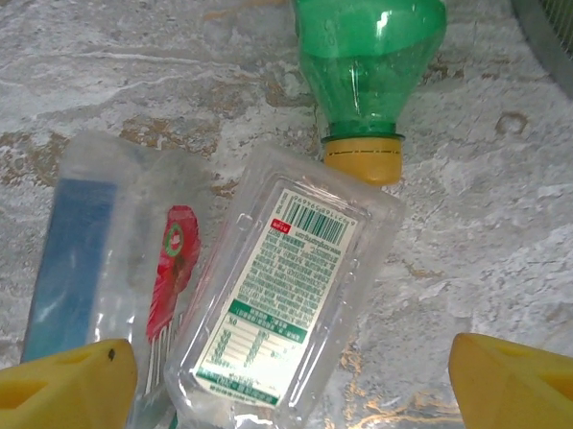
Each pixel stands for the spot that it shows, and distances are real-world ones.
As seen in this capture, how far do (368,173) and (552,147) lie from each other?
0.102 meters

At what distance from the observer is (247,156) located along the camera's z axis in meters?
0.181

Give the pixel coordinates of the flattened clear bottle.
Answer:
(288, 310)

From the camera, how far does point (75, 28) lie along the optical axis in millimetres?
184

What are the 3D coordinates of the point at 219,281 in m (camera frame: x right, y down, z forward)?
(-0.023, 0.023, 0.126)

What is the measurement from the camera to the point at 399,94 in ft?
0.446

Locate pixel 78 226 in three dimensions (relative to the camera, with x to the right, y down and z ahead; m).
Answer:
(-0.074, 0.004, 0.133)

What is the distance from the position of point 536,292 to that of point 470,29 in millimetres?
128

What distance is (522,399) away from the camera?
2.59 inches

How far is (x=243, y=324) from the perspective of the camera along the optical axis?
0.123 metres

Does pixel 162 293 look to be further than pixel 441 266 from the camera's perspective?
No

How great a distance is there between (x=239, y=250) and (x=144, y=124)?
99 mm

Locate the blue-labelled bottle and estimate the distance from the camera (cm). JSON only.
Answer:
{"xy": [78, 261], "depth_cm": 13.5}

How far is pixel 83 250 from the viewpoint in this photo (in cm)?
13.5

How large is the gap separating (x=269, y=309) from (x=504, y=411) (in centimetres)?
7.0

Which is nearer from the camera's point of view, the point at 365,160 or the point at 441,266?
the point at 365,160

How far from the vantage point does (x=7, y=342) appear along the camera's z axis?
19.3cm

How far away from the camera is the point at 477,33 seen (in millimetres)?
172

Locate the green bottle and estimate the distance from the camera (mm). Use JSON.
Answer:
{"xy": [370, 40], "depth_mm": 126}

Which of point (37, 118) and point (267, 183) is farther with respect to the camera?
point (37, 118)
